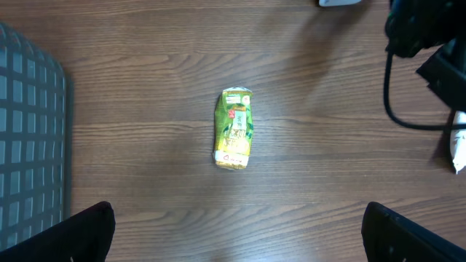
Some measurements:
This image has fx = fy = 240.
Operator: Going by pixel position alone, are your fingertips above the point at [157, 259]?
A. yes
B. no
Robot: A
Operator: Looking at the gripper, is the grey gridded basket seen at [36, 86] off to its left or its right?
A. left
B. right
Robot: A
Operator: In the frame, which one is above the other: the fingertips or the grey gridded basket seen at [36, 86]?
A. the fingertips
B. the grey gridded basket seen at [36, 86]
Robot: B
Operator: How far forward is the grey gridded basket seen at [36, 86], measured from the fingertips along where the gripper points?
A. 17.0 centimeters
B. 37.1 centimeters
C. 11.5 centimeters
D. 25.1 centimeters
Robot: D
